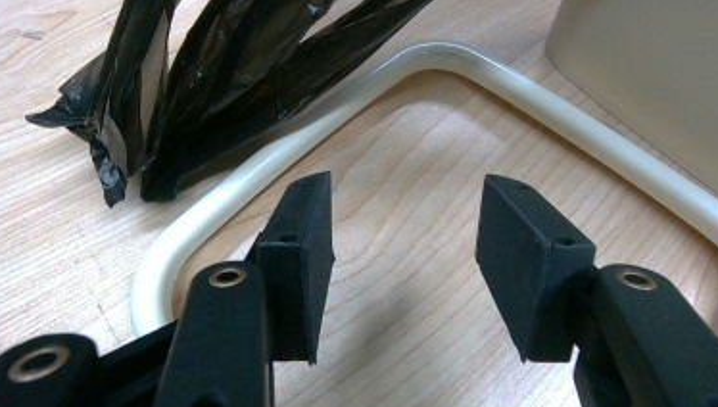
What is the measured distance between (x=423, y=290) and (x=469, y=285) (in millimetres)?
16

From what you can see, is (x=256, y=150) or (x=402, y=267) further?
(x=256, y=150)

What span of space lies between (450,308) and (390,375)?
29 mm

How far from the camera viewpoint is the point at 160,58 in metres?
0.118

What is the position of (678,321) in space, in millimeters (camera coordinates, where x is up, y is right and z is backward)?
(-17, 46, -59)

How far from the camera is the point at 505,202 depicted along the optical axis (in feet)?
0.299

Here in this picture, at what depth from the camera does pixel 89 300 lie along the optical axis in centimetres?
14.0

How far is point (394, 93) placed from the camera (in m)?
0.178

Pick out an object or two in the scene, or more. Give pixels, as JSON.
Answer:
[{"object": "white ring", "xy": [498, 81]}]

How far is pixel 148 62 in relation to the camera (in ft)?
0.345

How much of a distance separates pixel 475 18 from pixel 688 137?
0.104 metres

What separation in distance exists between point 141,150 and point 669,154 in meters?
0.197

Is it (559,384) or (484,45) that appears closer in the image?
(559,384)

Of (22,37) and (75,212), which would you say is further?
(22,37)

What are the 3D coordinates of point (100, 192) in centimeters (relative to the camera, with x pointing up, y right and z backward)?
(0.4, -9.7, -15.8)

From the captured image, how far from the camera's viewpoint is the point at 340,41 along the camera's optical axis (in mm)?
146

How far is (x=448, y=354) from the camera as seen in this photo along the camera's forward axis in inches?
5.14

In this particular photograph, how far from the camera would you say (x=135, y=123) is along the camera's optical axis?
0.131m
